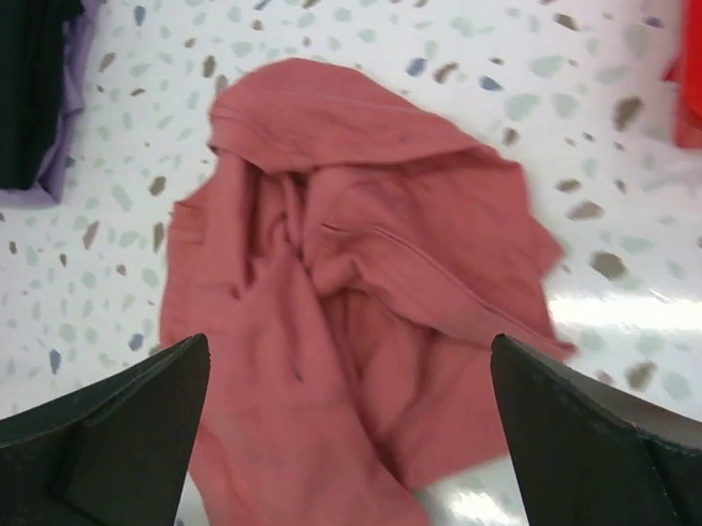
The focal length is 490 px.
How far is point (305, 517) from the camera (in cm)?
32.3
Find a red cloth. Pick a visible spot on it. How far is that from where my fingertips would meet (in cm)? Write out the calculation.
Where the fingertips would meet: pixel (348, 349), depth ≈ 14.9 cm
Red cloth: pixel (352, 257), depth ≈ 30.9 cm
Forward = object depth − fingertip depth = 30.9 − 14.9 = 16.0 cm
Right of the fingertips ≈ 0.1 cm
Down from the fingertips ≈ -3.9 cm
Straight-line distance = √(forward² + right² + down²) = √(16.0² + 0.1² + (-3.9)²) = 16.5 cm
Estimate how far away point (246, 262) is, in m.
0.324
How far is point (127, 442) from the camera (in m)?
0.096
